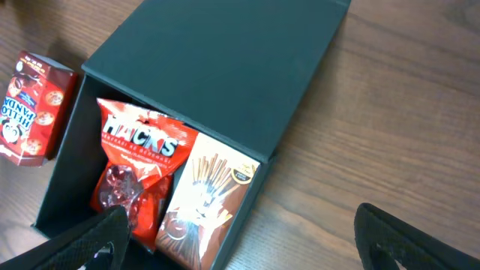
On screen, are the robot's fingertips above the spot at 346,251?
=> yes
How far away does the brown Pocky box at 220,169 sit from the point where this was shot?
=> 25.2 centimeters
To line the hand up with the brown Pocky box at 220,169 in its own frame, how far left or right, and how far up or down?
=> left by 1.8 centimeters / down by 6.8 centimeters
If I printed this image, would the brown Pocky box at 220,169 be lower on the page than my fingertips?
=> no
